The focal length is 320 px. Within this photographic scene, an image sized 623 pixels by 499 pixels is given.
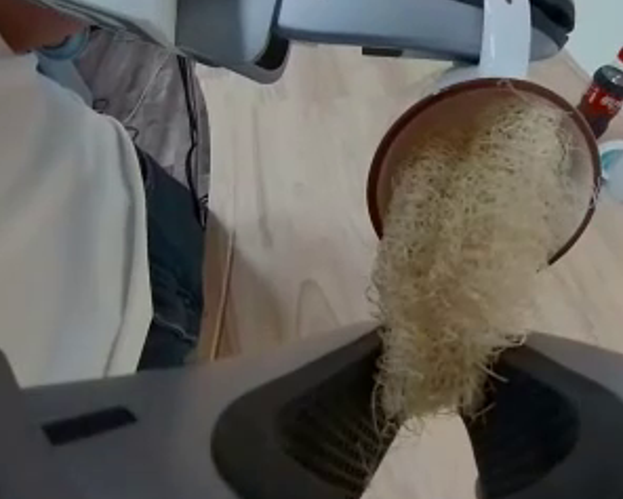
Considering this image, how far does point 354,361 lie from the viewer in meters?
0.088

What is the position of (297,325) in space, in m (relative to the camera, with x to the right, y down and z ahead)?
(-0.015, 0.074, 0.330)

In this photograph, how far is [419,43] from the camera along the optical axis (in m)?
0.080

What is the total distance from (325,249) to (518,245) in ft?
0.917

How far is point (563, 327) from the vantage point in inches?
10.46

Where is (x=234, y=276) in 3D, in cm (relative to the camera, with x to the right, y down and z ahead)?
(-8.1, 3.0, 36.3)

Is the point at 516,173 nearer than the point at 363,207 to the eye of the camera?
Yes

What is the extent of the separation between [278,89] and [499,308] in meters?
0.489

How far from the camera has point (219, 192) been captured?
411mm

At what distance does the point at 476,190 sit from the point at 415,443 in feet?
0.894

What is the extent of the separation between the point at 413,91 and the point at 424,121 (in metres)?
0.426

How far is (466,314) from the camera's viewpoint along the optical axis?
0.083 m

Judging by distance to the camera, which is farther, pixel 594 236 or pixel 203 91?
pixel 203 91

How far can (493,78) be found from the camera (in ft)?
0.216

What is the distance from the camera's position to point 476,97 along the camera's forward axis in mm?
69

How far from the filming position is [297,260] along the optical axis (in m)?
0.356

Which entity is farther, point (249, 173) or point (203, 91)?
point (203, 91)

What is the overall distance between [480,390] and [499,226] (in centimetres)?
4.9

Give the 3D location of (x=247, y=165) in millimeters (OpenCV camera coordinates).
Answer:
(-86, -105, 421)

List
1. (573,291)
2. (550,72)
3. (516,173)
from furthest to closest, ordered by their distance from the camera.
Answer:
1. (550,72)
2. (573,291)
3. (516,173)

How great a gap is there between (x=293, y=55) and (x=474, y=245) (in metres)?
0.553

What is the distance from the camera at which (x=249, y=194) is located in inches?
15.81

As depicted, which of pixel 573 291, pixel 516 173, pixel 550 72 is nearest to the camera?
pixel 516 173
